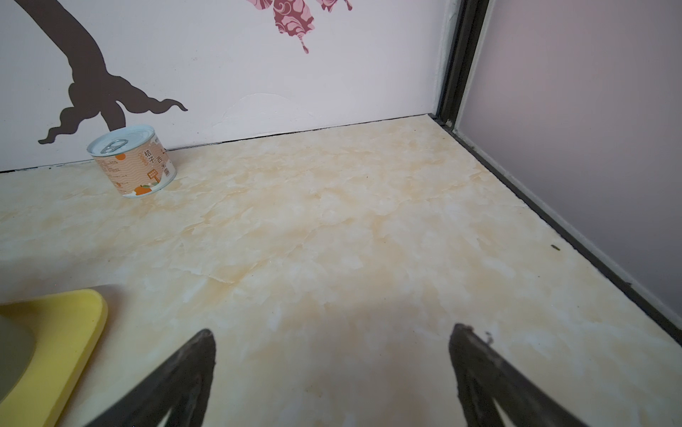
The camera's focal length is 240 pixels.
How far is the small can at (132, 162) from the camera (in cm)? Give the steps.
True size ≈ 9.1 cm
Opposite edges: (115, 130), (149, 193)
Size in the image = √((149 - 115)² + (193 - 130)²) = 72 px
Depth = focal length × true size / size in the image = 240 × 9.1 / 72 = 30.3 cm
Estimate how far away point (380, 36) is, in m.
0.410
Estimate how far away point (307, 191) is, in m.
0.304
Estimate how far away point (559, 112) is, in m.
0.288
